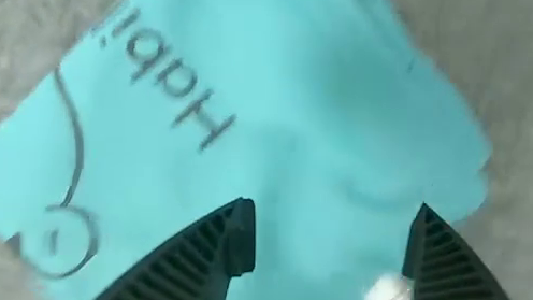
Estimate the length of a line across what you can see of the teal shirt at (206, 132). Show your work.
Actual size ≈ 15.0 cm
Edge pixels: (100, 25), (366, 294)
Size in the image = √((366 - 100)² + (294 - 25)²) = 378 px
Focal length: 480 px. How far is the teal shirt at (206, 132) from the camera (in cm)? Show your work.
Depth = focal length × actual size / size in the image = 480 × 15.0 / 378 = 19.0 cm
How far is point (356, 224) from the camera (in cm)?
19.2
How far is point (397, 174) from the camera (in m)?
0.189
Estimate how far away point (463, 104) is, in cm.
19.1
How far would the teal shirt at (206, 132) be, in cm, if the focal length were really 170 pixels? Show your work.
Depth = focal length × actual size / size in the image = 170 × 15.0 / 378 = 6.7 cm
